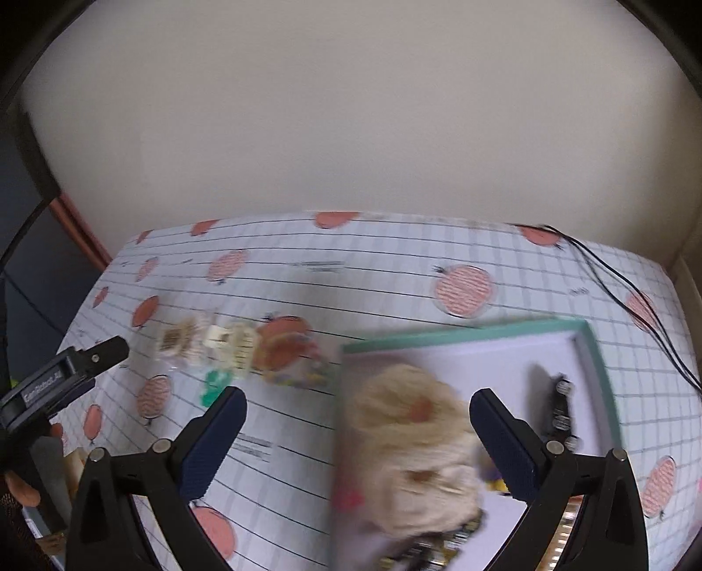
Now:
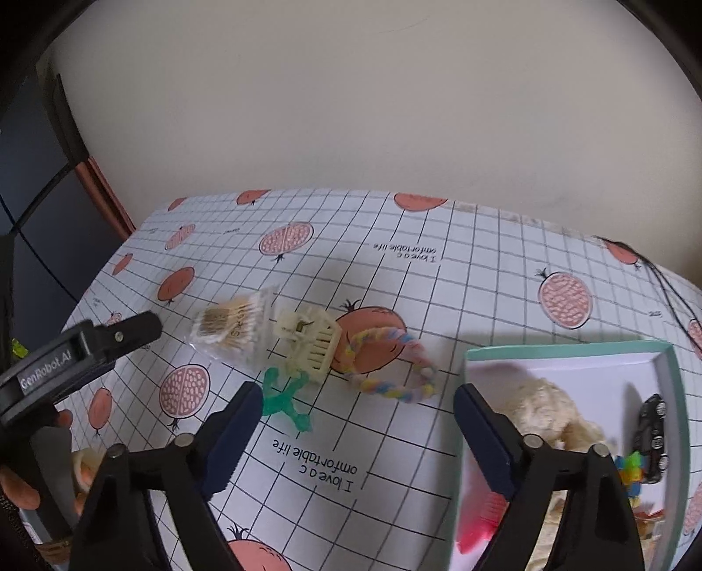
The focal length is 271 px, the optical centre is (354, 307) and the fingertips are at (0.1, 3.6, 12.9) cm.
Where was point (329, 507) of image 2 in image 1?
[254, 474]
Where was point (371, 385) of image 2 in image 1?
[279, 378]
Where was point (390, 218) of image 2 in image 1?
[309, 237]
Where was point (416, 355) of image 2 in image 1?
[314, 352]
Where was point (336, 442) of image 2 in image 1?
[255, 423]
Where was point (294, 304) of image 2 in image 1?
[230, 320]
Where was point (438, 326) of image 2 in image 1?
[336, 327]
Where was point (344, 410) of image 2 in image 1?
[260, 398]
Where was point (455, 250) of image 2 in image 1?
[360, 259]
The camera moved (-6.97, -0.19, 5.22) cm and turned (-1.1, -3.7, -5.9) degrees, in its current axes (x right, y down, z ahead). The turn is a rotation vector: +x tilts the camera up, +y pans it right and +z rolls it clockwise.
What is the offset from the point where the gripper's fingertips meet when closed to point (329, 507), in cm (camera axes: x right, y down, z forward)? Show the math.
Same point in image 1: (254, 474)
Lens distortion: too large to triangulate
Estimated depth ≈ 13.8 cm
Right of the camera ≈ -1.6 cm
Down from the camera ≈ 12.8 cm
From the fingertips = (right, down, depth) - fingertips = (-1.6, 12.8, 13.8) - (0.1, 3.6, 12.9) = (-1.7, 9.2, 0.9) cm
Between the fingers? no
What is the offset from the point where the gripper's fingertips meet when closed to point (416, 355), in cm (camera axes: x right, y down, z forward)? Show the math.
Same point in image 1: (314, 352)
Lens distortion: small
Without the rotation = (314, 352) rotated by (1.1, 3.7, 5.9) degrees = (328, 343)
Disparity in x = 328 - 416 = -88 px
Pixels from centre = 328 - 354 = -26 px
Depth = (focal length · move right - pixels from centre · move ahead) / disparity = (271 · (-6.97) - (-26) · 5.22) / (-88) = (-1888.87 - (-135.72)) / (-88) = -1753.15 / (-88) = 19.9 cm
Right of the camera ≈ 4.7 cm
Down from the camera ≈ 3.7 cm
From the fingertips = (right, down, depth) - fingertips = (4.7, 3.7, 19.9) - (0.1, 3.6, 12.9) = (4.6, 0.1, 7.0) cm
Between the fingers? no
